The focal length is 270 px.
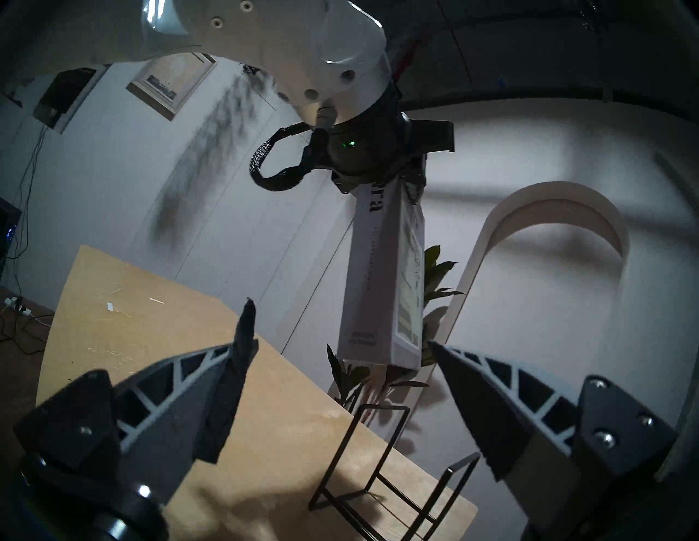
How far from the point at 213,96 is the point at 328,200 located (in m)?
1.321

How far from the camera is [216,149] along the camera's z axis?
79.91 inches

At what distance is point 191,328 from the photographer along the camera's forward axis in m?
0.650

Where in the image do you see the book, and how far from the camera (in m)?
(373, 283), 0.235 m

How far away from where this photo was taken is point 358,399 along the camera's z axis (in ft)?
4.957

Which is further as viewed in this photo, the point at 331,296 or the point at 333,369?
the point at 331,296

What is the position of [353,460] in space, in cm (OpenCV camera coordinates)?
(1.3, 32.9, 42.4)

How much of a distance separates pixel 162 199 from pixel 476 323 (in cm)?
234.6

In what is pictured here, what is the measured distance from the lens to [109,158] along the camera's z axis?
1.555 m

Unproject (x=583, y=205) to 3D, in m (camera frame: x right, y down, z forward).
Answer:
(1.467, -0.390, 1.415)

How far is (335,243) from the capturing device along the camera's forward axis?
8.203 ft

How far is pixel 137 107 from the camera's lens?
62.45 inches

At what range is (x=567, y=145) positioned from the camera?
1437 mm

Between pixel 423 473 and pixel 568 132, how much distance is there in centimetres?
210.0

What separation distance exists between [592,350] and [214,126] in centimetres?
289.8

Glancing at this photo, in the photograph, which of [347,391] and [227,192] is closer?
[347,391]

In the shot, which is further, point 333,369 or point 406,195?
point 333,369

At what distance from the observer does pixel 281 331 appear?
2334 mm
